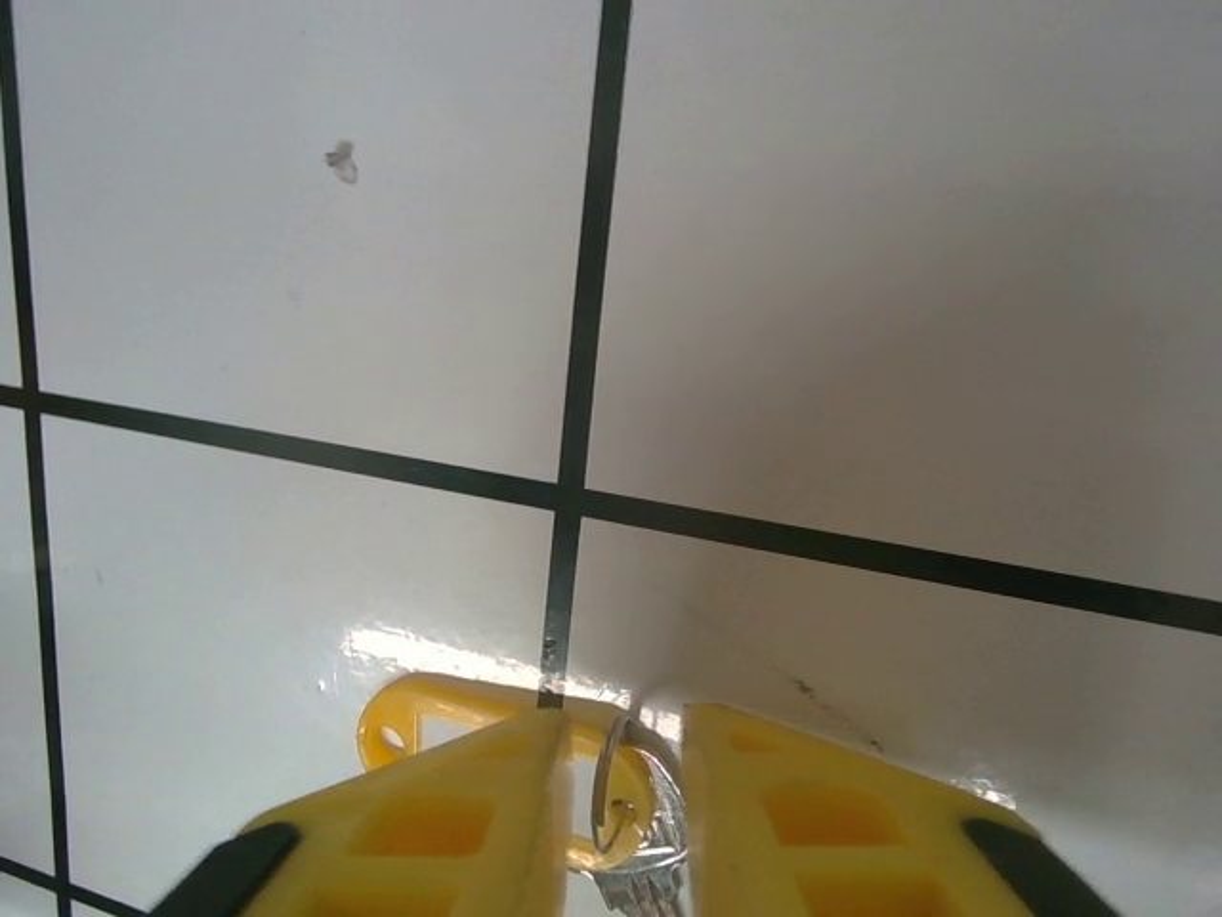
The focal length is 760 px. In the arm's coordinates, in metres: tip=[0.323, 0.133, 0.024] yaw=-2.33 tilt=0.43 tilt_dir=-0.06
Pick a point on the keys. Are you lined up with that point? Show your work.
Keys: at (642, 851)
Where the gripper would land: (654, 695)
Offset right in the picture: about -0.003 m
Offset up in the picture: about -0.025 m
Picture right, in the arm's axes = (cos(yaw), sin(yaw)) = (cos(-2.33), sin(-2.33)) = (-0.688, -0.725)
Picture up, in the arm's axes = (-sin(yaw), cos(yaw)) = (0.725, -0.688)
Move = offset right * picture right + offset up * picture up = -0.003 * (-0.688, -0.725) + (-0.025) * (0.725, -0.688) = (-0.016, 0.019) m
Target = tip + move = (0.323, 0.133) + (-0.016, 0.019) = (0.307, 0.152) m
Distance to move = sqrt((-0.016)^2 + 0.019^2) = 0.025 m
Lined up (within 0.02 m)? 0.025 >= 0.02, so no
